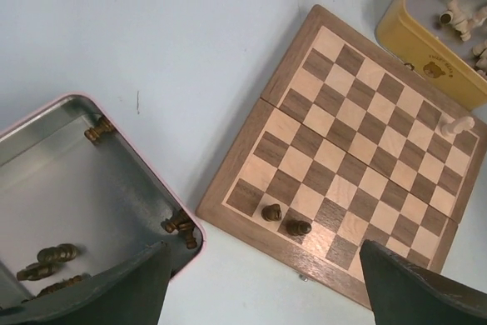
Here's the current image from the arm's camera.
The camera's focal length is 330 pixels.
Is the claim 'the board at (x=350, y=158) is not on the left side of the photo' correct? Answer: yes
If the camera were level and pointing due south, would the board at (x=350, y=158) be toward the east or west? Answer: west
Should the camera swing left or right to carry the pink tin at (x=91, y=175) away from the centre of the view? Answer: right
